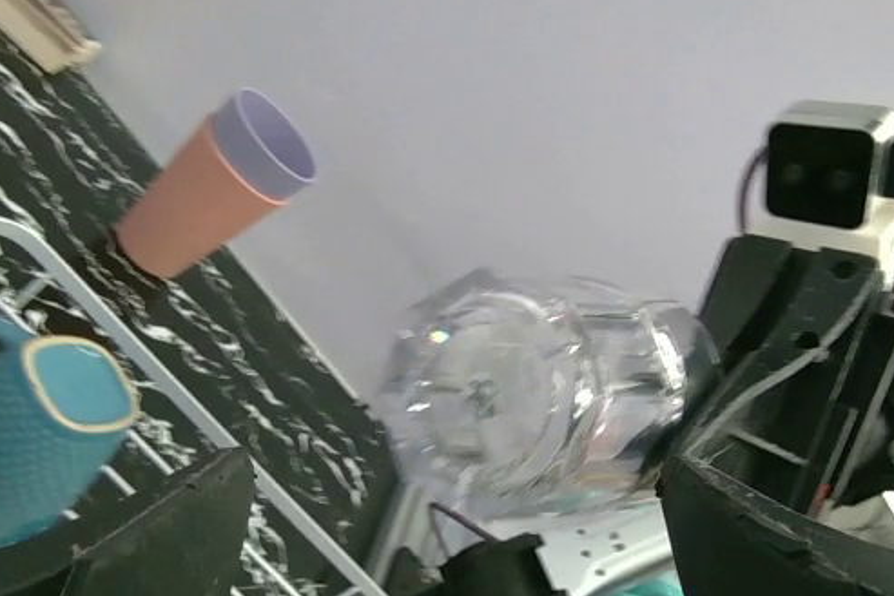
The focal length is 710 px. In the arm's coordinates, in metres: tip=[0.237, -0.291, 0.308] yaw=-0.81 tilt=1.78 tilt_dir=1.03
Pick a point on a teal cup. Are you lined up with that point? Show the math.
Teal cup: at (20, 422)
Spot straight below the gripper: below the image
Offset right in the image ≈ -0.055 m
Offset up in the image ≈ 0.117 m
Image right, in the arm's axes = (cos(yaw), sin(yaw)) = (cos(-0.81), sin(-0.81)) = (0.689, -0.724)
Image up, in the arm's axes = (-sin(yaw), cos(yaw)) = (0.724, 0.689)
Move = offset right * image right + offset up * image up = -0.055 * (0.689, -0.724) + 0.117 * (0.724, 0.689) = (0.047, 0.120) m
Target = tip + move = (0.237, -0.291) + (0.047, 0.120) = (0.284, -0.171) m
Distance to move = sqrt(0.047^2 + 0.120^2) = 0.129 m
Lined up (within 0.02 m)? 0.129 >= 0.02, so no
